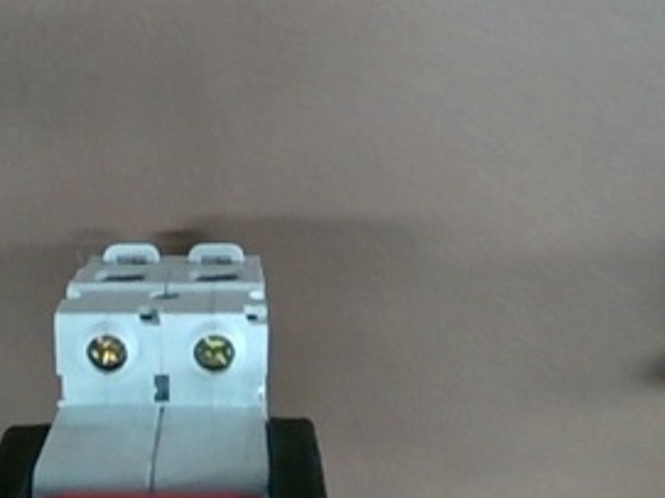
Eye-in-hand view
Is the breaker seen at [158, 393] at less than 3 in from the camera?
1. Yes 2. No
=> 2.
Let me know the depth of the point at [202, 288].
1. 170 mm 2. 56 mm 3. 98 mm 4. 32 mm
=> 1.
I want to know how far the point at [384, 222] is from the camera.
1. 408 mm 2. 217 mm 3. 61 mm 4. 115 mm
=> 2.
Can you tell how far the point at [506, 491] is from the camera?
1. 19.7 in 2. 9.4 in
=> 2.
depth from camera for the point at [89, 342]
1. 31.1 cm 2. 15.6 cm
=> 2.
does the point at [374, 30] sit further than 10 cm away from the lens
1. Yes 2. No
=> 1.
